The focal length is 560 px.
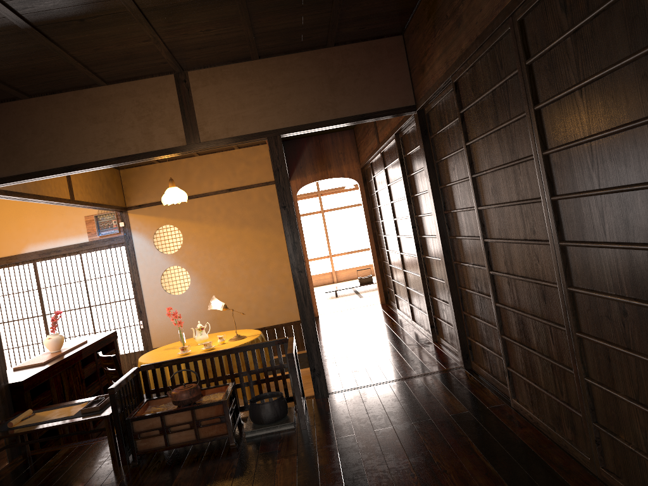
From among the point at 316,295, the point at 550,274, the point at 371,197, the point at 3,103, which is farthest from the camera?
the point at 316,295

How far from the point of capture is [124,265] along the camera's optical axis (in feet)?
35.6

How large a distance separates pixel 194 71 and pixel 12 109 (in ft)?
4.49

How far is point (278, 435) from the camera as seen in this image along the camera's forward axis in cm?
359

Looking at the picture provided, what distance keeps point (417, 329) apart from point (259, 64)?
10.8 ft

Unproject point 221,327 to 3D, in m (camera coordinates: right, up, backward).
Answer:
(-1.47, -1.45, -8.05)

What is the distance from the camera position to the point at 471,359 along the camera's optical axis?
424 centimetres

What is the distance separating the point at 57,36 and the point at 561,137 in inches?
108

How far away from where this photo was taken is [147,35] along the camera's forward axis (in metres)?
3.38

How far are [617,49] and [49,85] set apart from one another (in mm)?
3676

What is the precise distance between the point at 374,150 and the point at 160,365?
11.9 feet

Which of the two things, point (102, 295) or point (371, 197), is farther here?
point (102, 295)

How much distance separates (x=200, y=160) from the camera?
8.07 metres

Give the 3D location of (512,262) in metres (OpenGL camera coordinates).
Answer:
(0.99, -0.19, -2.95)

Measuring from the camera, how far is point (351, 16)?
374cm

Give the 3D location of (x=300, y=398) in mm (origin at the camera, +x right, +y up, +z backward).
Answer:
(-149, -1106, -3615)

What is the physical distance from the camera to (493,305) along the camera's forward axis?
3329mm

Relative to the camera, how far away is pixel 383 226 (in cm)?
719

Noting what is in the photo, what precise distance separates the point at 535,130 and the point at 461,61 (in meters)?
0.88

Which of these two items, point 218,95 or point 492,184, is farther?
point 218,95

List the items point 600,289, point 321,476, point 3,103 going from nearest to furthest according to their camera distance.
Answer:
1. point 600,289
2. point 321,476
3. point 3,103

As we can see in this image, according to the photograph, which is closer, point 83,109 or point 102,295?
point 83,109

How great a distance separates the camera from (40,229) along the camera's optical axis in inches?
313
